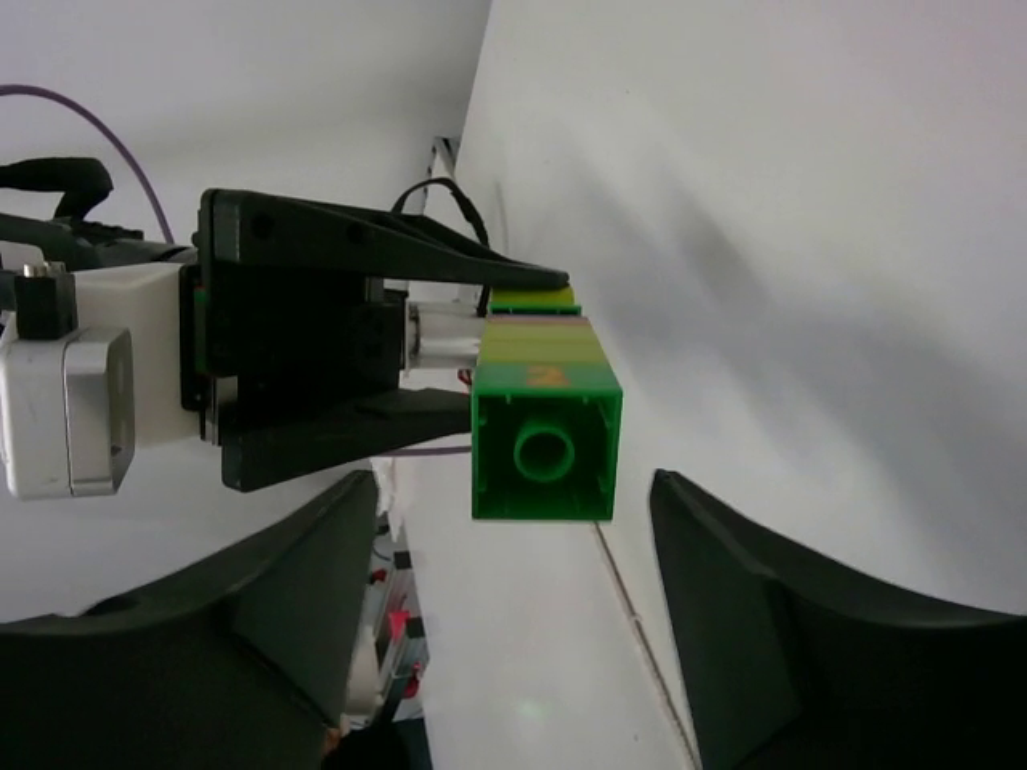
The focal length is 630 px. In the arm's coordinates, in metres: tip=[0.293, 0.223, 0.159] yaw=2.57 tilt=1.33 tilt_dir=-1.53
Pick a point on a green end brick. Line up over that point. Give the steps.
Green end brick: at (546, 454)
Going straight down, the gripper lands at: (963, 465)
Offset right in the image ≈ 0.023 m, after correcting for the viewing angle (in raw pixels, the point is left of the landing spot)
Offset up in the image ≈ 0.007 m
Image right, in the arm's axes = (cos(yaw), sin(yaw)) = (cos(2.57), sin(2.57)) = (-0.841, 0.541)
Image up, in the arm's axes = (-sin(yaw), cos(yaw)) = (-0.541, -0.841)
Move = offset right * image right + offset up * image up = 0.023 * (-0.841, 0.541) + 0.007 * (-0.541, -0.841) = (-0.023, 0.007) m
Goal = tip + move = (0.293, 0.223) + (-0.023, 0.007) = (0.270, 0.230) m
Distance to move = sqrt((-0.023)^2 + 0.007^2) = 0.024 m
Lined up before the move (within 0.02 m)? 0.024 >= 0.02, so no
